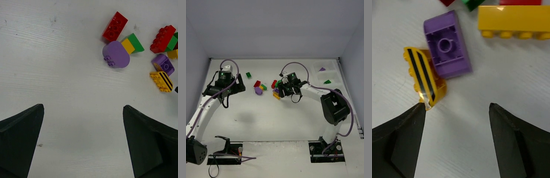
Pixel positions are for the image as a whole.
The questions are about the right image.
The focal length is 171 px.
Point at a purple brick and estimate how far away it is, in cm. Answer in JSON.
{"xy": [447, 51], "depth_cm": 15.7}
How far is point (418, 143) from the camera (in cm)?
12.9
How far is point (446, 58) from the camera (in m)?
0.163
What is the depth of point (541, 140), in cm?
6.8
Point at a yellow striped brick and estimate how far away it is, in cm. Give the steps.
Position in the image: (424, 77)
Edge pixels: (413, 47), (437, 102)
Size in the image = sqrt((437 - 413)^2 + (102 - 47)^2) = 60 px
True size: about 5.5 cm
Depth = focal length * true size / size in the image = 171 * 5.5 / 60 = 15.7 cm
